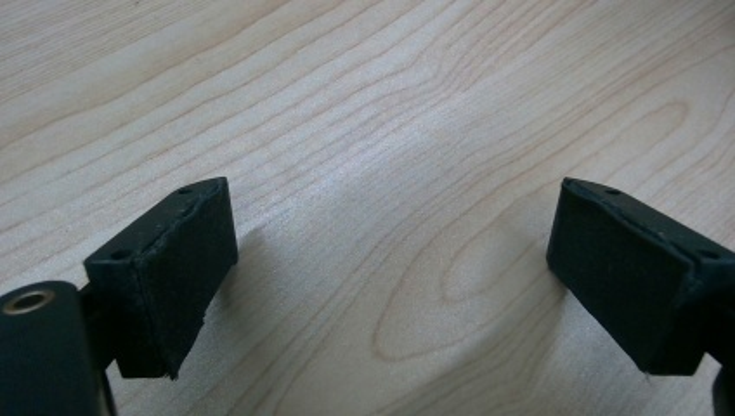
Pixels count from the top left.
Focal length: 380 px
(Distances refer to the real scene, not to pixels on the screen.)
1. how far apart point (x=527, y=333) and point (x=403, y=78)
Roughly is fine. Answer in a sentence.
The actual distance between point (x=527, y=333) and point (x=403, y=78) is close to 3 inches.
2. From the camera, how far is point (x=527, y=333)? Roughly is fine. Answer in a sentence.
The estimated depth of point (x=527, y=333) from the camera is 4 inches.
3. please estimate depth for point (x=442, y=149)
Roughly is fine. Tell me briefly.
The image puts point (x=442, y=149) at a depth of 4 inches.
